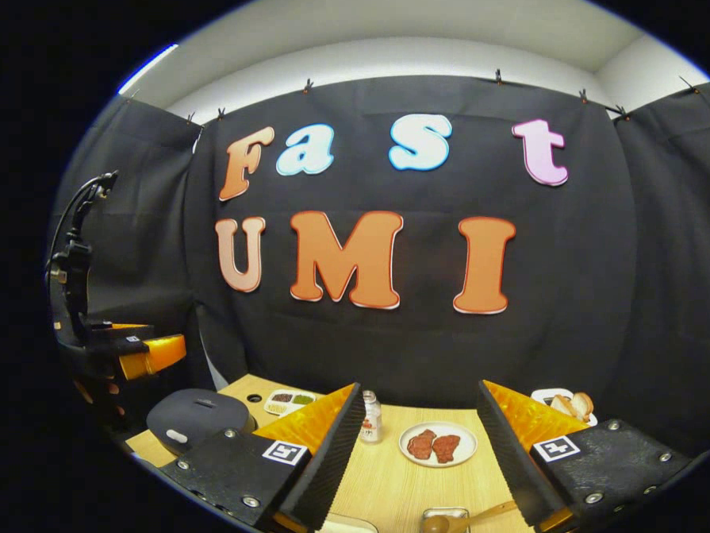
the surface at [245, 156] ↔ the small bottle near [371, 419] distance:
1045 millimeters
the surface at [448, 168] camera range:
638 millimeters
